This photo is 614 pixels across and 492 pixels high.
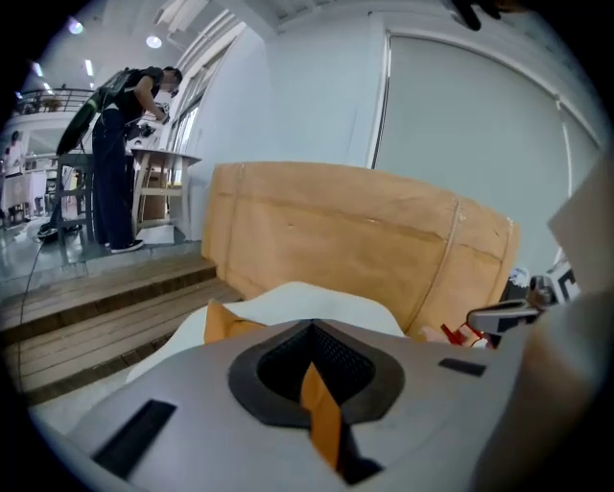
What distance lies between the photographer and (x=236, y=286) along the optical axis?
1.013m

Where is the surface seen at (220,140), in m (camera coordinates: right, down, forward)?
(-0.843, -1.013, 1.081)

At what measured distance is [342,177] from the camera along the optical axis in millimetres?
621

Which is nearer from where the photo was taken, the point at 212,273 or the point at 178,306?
the point at 178,306

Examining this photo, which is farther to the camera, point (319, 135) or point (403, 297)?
point (319, 135)

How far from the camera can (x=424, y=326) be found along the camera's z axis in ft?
1.713

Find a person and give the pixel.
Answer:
[121,143]

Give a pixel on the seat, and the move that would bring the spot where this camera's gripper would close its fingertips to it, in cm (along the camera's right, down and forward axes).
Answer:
[308,299], offset (-0.6, 10.0, 29.0)

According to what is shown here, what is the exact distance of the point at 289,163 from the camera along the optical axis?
73.2cm

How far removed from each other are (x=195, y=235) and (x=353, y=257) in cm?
135.2

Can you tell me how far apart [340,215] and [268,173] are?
50.6cm

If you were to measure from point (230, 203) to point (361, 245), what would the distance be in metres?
0.904

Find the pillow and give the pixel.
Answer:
(223, 325)

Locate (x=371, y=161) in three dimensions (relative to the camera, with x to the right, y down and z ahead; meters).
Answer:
(0.344, -0.454, 0.678)

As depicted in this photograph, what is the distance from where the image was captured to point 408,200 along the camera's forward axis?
51.4cm

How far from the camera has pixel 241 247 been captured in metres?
0.941

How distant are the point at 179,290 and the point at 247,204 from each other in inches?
30.11

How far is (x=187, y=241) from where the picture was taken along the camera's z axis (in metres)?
1.098

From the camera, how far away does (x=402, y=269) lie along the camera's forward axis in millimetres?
561

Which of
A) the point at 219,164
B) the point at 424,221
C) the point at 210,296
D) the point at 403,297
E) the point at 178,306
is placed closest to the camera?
the point at 424,221
